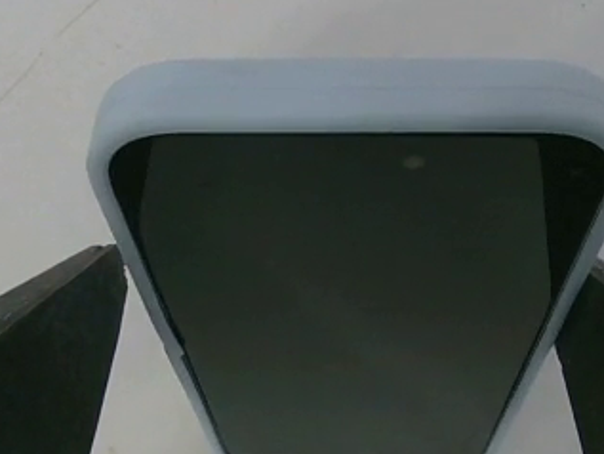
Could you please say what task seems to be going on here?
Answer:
The gripper seems to be picking up or putting down a phone.
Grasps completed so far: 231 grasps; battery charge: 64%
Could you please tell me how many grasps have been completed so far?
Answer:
231 grasps
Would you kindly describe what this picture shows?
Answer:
A phone with a dark screen and a light blue-grey case is seen close up between two dark gripper jaws, over a pale surface.
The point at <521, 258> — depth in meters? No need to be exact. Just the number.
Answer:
0.12
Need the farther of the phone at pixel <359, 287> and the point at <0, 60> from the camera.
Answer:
point at <0, 60>
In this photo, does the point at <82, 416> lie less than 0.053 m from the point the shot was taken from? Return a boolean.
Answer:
false
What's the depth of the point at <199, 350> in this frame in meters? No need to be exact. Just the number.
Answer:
0.15
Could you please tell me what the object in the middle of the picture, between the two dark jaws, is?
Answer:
A phone in a case
